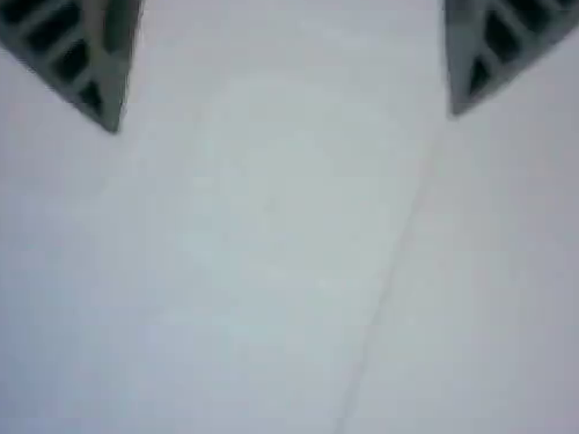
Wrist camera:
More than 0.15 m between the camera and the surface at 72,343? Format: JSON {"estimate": true}
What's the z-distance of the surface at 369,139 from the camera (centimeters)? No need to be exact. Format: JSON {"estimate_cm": 31}
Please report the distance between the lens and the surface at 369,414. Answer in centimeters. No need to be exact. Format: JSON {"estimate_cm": 26}
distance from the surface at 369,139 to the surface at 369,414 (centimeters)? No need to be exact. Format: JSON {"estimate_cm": 15}
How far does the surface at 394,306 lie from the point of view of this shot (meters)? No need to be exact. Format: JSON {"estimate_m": 0.28}
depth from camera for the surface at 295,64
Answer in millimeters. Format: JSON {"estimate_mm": 315}
